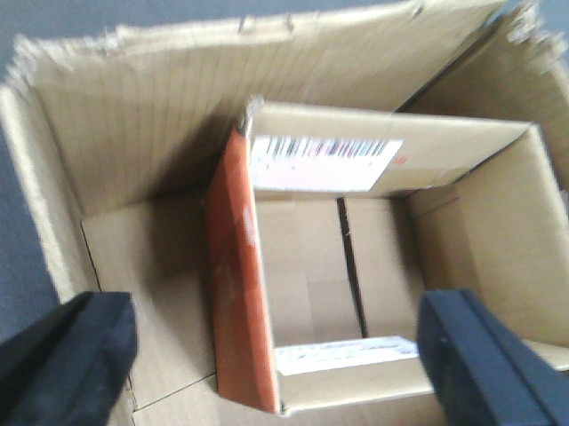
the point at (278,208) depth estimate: 382 millimeters
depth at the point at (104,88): 189 millimeters
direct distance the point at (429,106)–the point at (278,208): 152 millimeters
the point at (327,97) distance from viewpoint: 279 millimeters
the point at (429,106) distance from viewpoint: 365 millimeters
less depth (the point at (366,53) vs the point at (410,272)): the point at (366,53)
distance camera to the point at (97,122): 229 millimeters
